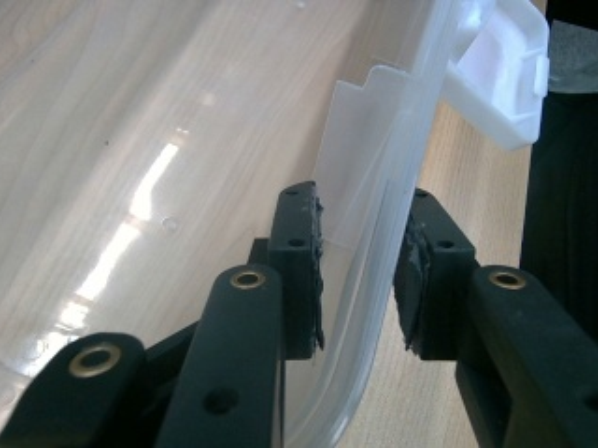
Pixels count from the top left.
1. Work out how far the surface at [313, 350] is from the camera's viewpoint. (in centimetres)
approximately 8.5 centimetres
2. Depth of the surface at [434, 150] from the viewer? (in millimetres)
approximately 215 millimetres
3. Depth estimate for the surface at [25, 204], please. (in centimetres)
approximately 17.7 centimetres
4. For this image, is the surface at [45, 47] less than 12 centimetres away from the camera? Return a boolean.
false
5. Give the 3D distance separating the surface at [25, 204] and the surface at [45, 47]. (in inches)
approximately 3.6 inches
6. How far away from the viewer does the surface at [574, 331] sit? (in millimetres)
approximately 58 millimetres
